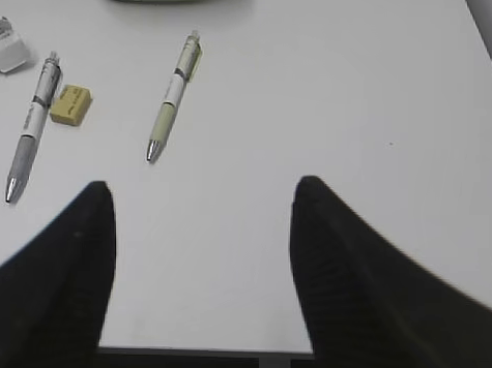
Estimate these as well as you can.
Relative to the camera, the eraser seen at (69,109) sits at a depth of 40 cm.
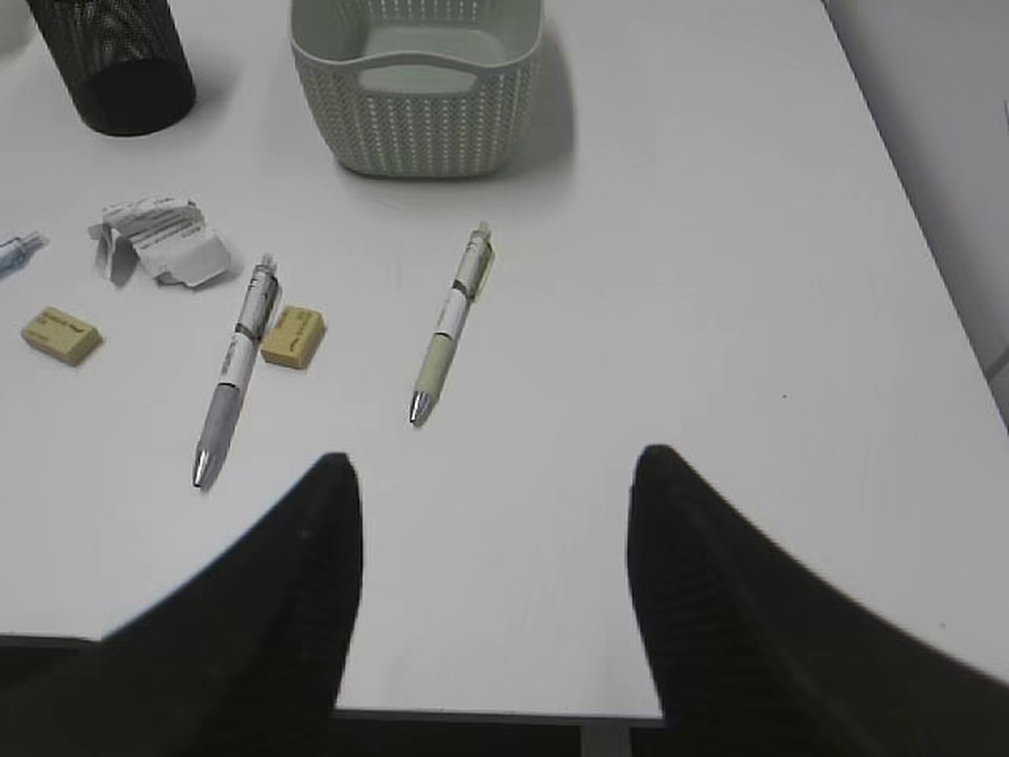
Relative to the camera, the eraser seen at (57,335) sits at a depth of 40 cm.
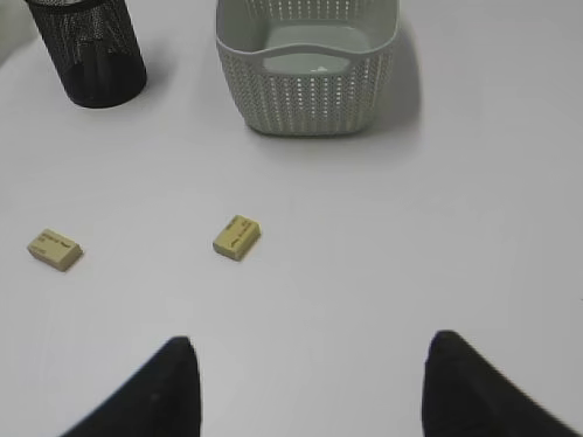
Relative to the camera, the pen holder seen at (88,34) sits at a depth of 48 cm.
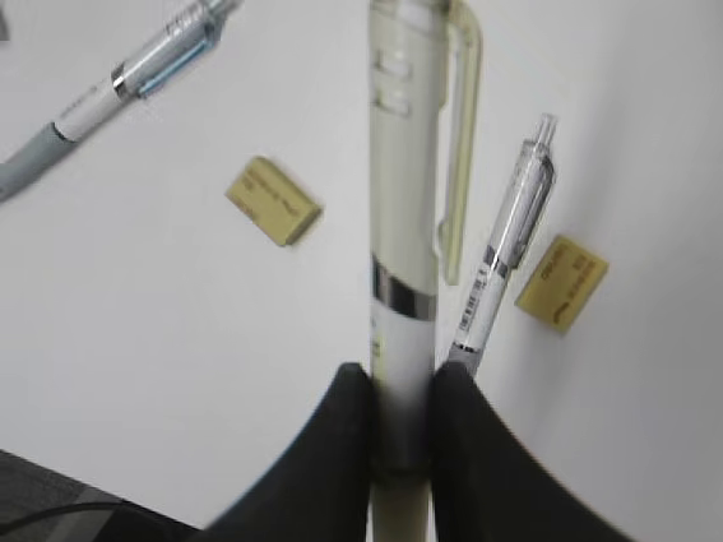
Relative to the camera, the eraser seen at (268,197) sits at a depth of 25 cm.
